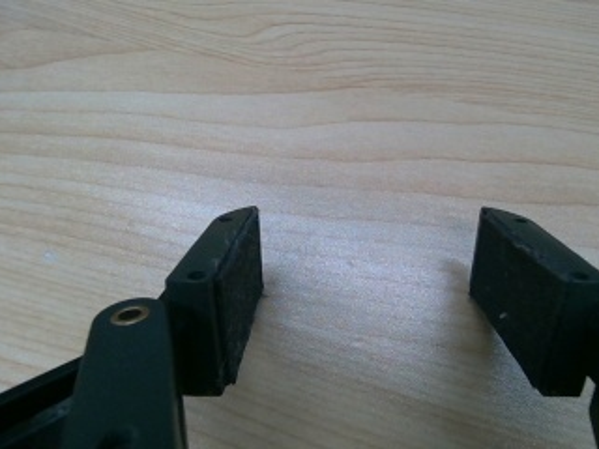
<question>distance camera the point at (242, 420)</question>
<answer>Somewhere near 9.5 cm.</answer>
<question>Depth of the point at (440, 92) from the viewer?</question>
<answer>Approximately 14.1 cm.</answer>
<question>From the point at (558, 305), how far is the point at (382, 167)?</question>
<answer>It comes to 7.3 cm.</answer>
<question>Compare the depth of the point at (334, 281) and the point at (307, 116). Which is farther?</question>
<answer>The point at (307, 116) sits farther back.</answer>
